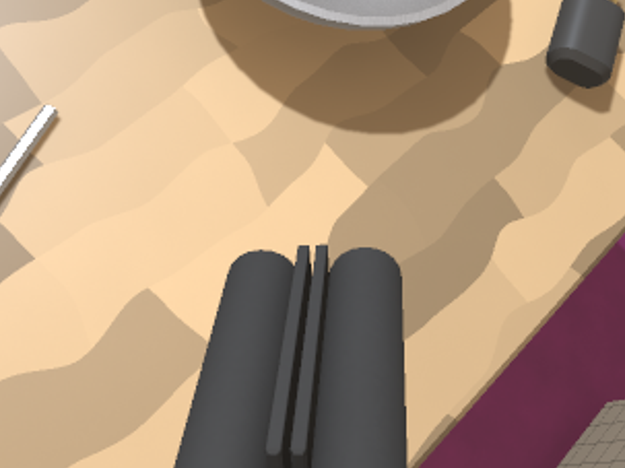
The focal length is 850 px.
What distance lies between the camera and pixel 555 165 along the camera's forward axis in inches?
11.36

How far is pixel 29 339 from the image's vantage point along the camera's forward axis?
0.232 meters

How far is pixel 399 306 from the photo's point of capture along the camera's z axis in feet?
0.306

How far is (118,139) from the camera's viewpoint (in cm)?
25.3

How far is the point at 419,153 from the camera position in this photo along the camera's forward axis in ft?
0.907

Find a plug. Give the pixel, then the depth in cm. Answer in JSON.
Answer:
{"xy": [586, 34], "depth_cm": 28.7}

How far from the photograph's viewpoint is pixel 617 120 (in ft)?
0.987
